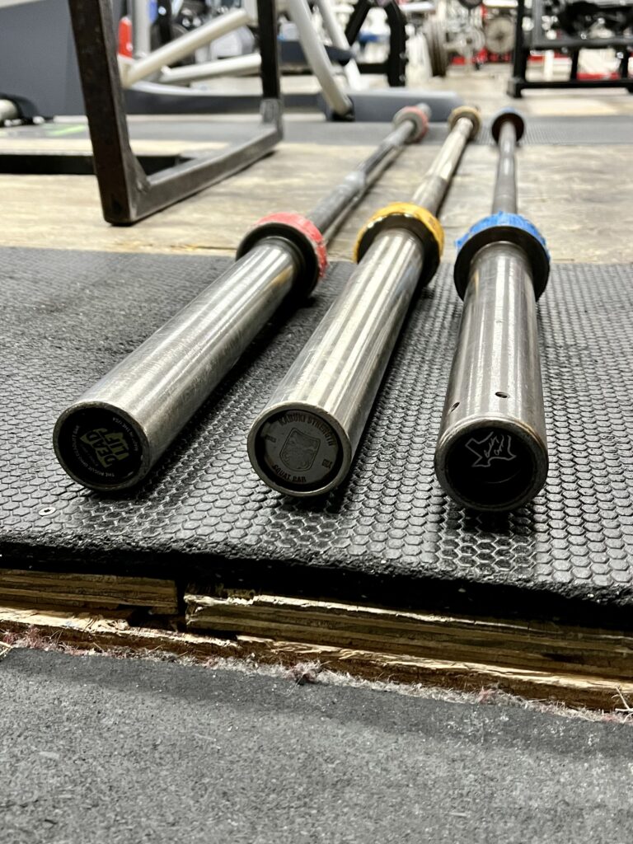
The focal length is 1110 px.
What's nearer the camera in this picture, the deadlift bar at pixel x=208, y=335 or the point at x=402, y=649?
the point at x=402, y=649
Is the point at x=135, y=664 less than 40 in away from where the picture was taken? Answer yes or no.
yes
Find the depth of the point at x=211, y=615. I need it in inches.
28 in
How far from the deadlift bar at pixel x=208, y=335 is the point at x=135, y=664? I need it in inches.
10 in
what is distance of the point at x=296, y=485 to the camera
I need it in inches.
29 in
